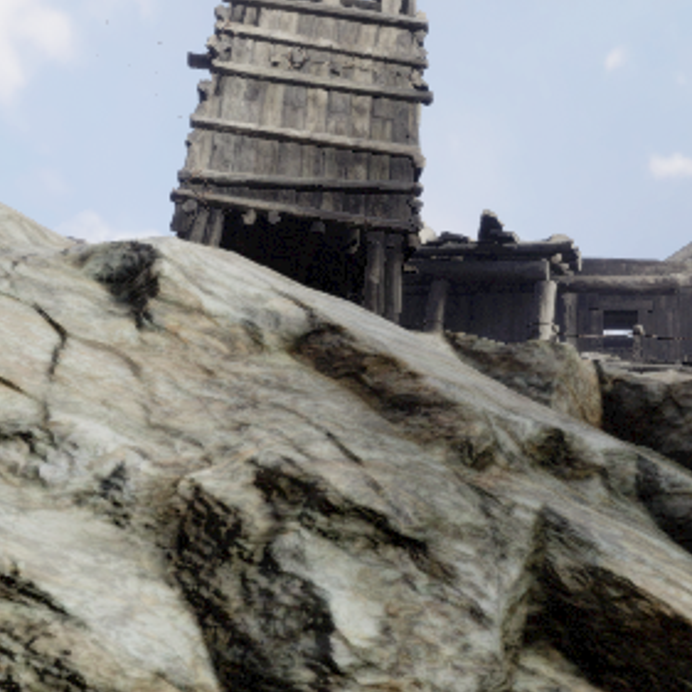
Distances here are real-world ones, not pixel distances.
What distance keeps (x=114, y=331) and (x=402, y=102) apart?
33.9 ft

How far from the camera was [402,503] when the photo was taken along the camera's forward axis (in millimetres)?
3148

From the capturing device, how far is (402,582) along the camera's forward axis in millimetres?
2962

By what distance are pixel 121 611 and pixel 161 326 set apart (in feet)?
5.64

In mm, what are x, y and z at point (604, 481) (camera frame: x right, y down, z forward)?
(1241, 670, 4193)

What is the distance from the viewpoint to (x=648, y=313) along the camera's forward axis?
1912 centimetres

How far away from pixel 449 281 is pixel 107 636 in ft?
55.0

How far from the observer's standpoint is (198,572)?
2.82 meters

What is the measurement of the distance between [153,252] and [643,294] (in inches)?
666

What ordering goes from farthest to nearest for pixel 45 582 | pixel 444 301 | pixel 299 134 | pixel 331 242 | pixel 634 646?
pixel 444 301, pixel 331 242, pixel 299 134, pixel 634 646, pixel 45 582

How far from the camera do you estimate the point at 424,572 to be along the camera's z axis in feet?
9.91

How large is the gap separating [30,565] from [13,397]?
0.80 meters

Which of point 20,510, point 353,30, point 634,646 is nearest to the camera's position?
point 20,510

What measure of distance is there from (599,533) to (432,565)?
3.13ft

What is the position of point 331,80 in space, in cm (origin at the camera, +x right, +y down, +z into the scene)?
(-32, -430, 1284)

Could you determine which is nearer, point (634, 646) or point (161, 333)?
point (634, 646)

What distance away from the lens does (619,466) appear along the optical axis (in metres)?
4.27

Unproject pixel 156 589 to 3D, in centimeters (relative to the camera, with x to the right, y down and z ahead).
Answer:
(-69, 87, 273)

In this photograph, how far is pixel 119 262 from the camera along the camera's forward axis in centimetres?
429

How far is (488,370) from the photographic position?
6.54 m

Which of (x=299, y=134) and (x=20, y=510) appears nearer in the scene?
(x=20, y=510)

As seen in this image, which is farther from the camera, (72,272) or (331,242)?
(331,242)

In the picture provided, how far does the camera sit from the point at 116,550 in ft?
9.19
